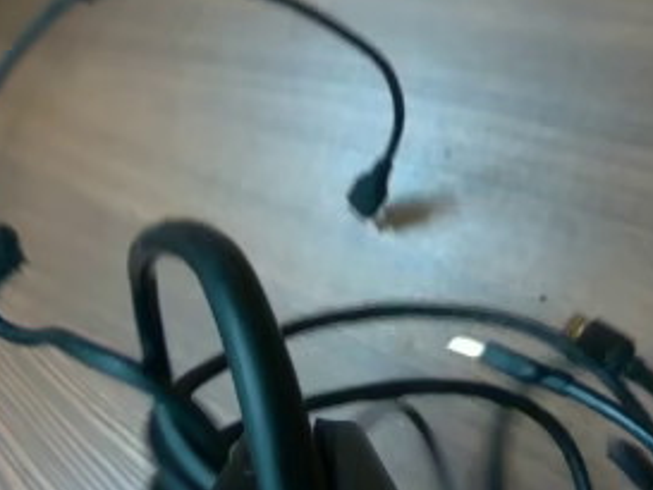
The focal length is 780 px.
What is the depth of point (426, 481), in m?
0.413
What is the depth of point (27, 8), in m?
0.778
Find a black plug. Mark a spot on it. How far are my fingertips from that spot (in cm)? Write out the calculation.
Where the fingertips would meet: at (308, 457), depth ≈ 9.5 cm
Black plug: at (369, 194), depth ≈ 47.9 cm
Forward = object depth − fingertip depth = 47.9 − 9.5 = 38.4 cm
Right of the fingertips ≈ 3.7 cm
Down from the fingertips ≈ -2.1 cm
Straight-line distance = √(forward² + right² + down²) = √(38.4² + 3.7² + (-2.1)²) = 38.6 cm
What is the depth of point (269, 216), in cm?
52.5
